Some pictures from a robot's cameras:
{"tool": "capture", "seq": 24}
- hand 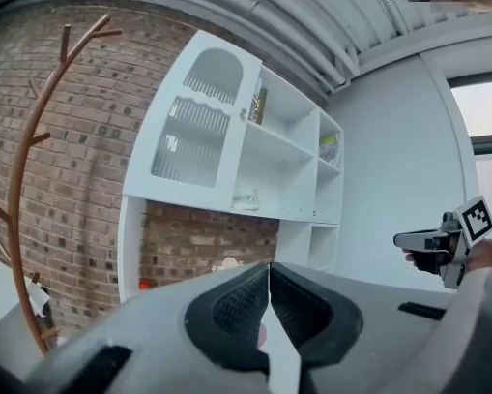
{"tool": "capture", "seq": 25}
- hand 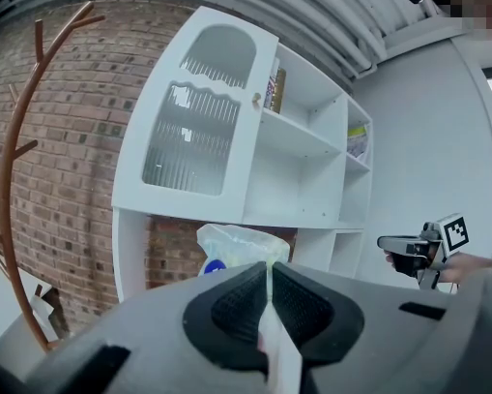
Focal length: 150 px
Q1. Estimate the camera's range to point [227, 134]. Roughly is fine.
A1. ~334 mm

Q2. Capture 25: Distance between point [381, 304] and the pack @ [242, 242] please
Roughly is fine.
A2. ~96 mm

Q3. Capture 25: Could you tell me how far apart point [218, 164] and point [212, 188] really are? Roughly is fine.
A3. ~55 mm

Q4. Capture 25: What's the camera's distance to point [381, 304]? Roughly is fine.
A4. ~38 mm

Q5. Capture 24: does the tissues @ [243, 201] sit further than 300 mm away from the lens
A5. yes

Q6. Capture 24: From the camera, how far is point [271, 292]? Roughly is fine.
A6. ~102 mm

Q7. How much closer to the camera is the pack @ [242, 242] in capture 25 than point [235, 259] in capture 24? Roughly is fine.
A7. 684 mm

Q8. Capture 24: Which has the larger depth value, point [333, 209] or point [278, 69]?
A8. point [278, 69]

